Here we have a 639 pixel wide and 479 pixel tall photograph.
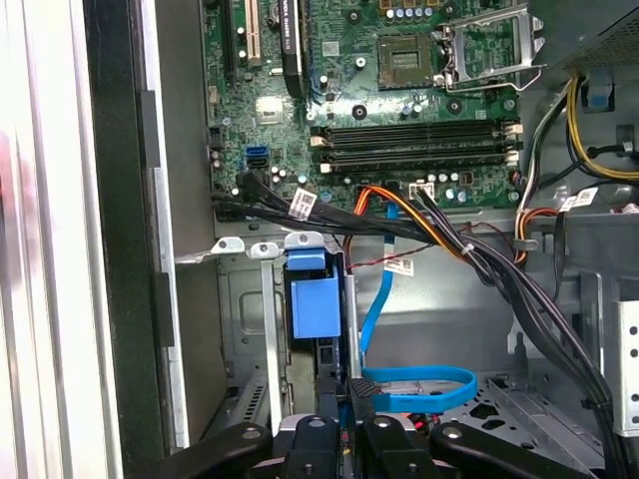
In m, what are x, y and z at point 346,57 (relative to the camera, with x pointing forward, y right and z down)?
(0.313, 0.024, -0.148)

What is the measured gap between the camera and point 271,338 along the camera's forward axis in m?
0.182

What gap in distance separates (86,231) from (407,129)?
0.283 metres

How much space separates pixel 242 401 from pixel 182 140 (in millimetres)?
189

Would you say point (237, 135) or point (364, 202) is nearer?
point (364, 202)

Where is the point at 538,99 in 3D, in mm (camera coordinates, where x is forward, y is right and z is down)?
(321, 181, -118)

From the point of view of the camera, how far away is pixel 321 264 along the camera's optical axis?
0.575 feet

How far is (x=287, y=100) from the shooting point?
31.5 centimetres

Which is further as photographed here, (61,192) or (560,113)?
(61,192)

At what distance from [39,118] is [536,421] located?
0.460 meters

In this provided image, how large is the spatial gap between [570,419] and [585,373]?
0.284ft

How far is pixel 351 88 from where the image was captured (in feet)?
1.030

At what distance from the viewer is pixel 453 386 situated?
1.086 ft

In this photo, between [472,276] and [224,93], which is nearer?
[224,93]

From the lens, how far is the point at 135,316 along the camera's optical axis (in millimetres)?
163

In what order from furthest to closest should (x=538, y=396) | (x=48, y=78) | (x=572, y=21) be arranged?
1. (x=48, y=78)
2. (x=538, y=396)
3. (x=572, y=21)

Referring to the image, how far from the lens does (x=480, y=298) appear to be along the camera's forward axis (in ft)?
1.103

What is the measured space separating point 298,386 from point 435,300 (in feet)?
0.618

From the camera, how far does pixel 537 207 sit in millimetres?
320

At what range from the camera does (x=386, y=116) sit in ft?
1.031

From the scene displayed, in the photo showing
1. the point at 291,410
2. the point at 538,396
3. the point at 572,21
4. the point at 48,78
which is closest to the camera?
the point at 291,410

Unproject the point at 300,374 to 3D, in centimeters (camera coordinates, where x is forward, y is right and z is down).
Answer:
(18.5, -0.8, 6.1)

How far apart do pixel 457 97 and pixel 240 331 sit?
261 mm
